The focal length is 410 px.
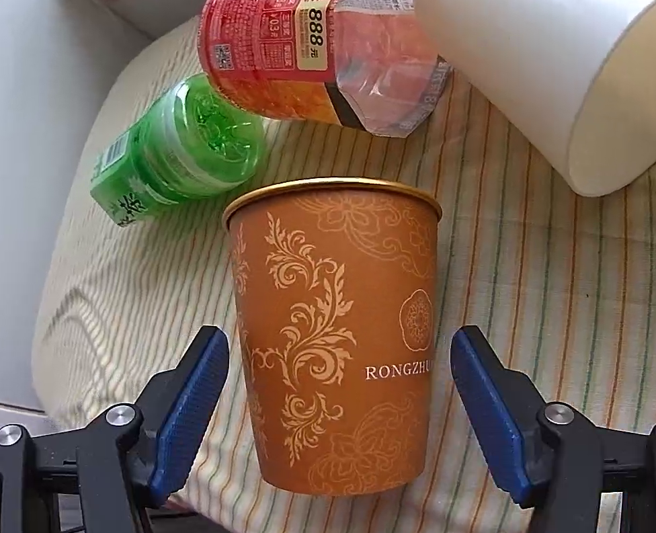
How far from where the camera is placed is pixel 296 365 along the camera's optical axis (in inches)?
3.99

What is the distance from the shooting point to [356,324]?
100mm

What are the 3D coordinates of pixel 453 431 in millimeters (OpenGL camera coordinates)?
(42, -57, -129)

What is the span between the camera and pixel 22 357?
447 millimetres

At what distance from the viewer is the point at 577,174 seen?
94 millimetres

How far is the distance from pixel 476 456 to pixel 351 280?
0.252ft

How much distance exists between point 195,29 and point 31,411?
54.7 cm

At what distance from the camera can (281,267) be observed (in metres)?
0.104

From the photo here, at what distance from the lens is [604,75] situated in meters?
0.067

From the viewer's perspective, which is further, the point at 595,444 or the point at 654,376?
the point at 654,376

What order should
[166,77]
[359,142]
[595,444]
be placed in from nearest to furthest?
[595,444]
[359,142]
[166,77]

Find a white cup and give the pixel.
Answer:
(564,48)

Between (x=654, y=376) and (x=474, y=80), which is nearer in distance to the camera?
(x=654, y=376)

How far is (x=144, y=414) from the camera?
0.255 ft

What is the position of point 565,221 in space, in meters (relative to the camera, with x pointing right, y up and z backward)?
(0.081, 0.014, -0.124)

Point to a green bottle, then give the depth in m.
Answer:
[177, 152], 0.181 m

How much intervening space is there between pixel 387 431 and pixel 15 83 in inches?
23.97

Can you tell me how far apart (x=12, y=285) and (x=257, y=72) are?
19.71 inches

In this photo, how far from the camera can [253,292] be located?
10.9 centimetres

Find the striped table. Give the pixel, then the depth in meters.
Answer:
(618, 350), 0.104 meters

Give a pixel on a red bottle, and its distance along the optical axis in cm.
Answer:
(322, 37), 11.8 cm
